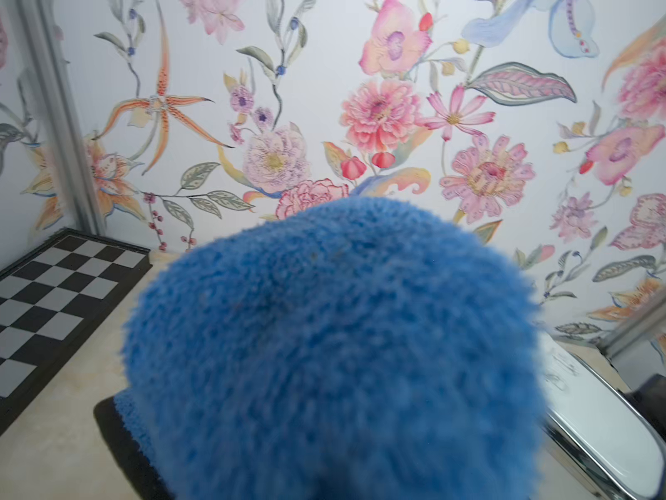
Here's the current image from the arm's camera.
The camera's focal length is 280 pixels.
<question>What margin of depth does point (629, 356) have over point (453, 203)?
(a) 307 millimeters
(b) 166 millimeters
(c) 49 millimeters
(d) 90 millimeters</question>
<answer>(b) 166 millimeters</answer>
<question>Find the distance between point (368, 87) and the camera.
(a) 424 millimeters
(b) 294 millimeters
(c) 204 millimeters
(d) 141 millimeters</question>
<answer>(a) 424 millimeters</answer>
<question>From point (453, 203), how far is point (29, 361)?
(a) 661 millimeters
(b) 461 millimeters</question>
<answer>(a) 661 millimeters</answer>
<question>Tell me the distance from the viewpoint to point (50, 418).
(a) 221 millimeters
(b) 315 millimeters
(c) 448 millimeters</question>
<answer>(b) 315 millimeters</answer>
<question>Judging from the image, how far is point (368, 87) from point (50, 418)?
(a) 581 millimeters
(b) 924 millimeters
(c) 230 millimeters
(d) 365 millimeters</question>
<answer>(a) 581 millimeters</answer>
<question>Tell me the distance from the viewpoint to point (339, 448).
(a) 53 millimeters
(b) 30 millimeters</question>
<answer>(a) 53 millimeters</answer>
